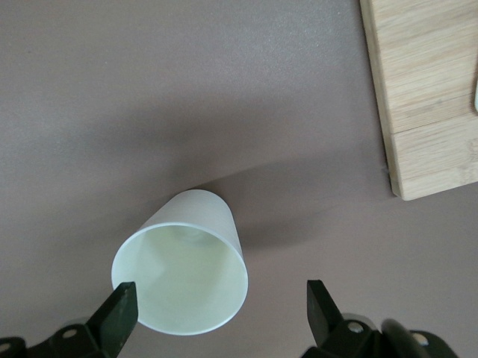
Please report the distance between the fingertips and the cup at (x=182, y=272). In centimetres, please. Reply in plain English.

Something like 6.0cm.

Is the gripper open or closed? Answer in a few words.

It is open.

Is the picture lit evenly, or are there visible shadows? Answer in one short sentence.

There are soft shadows visible on the grey surface.

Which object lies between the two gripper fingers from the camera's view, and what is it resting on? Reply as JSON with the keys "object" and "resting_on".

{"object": "white cup", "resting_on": "grey surface"}

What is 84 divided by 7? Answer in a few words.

It is 12.

